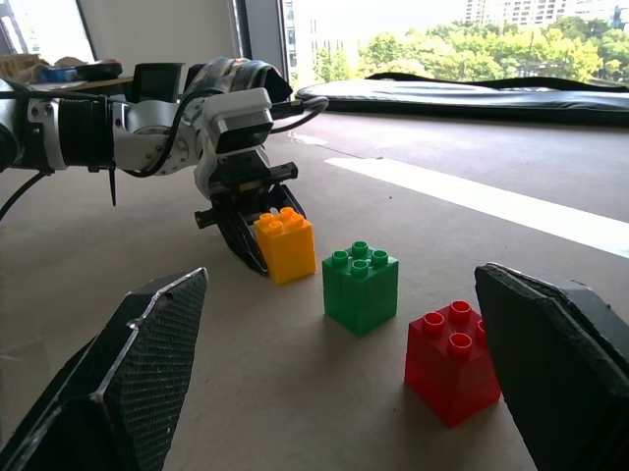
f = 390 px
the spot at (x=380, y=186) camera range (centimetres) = 40.2
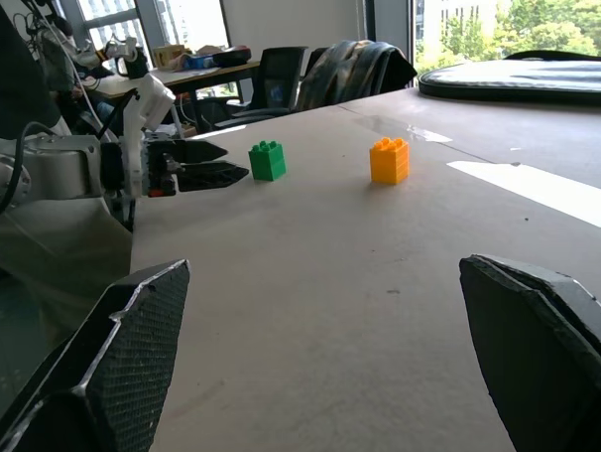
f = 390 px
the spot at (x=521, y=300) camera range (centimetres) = 7.3
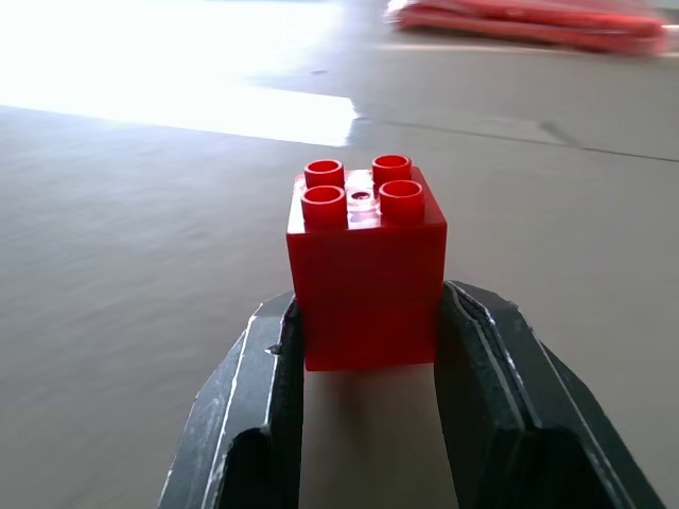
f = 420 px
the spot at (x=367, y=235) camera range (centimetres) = 8.0
